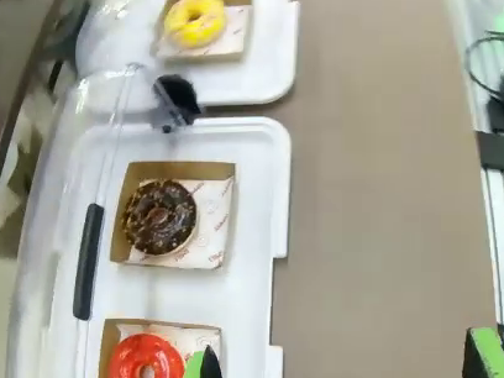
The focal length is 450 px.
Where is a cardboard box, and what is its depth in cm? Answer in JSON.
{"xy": [210, 182], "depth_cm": 53.8}
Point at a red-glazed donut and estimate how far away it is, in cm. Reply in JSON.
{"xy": [142, 351], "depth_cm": 45.4}
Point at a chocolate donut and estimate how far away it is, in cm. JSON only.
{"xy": [158, 219], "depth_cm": 51.0}
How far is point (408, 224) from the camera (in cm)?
52.1
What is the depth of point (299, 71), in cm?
60.0
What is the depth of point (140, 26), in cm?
41.7
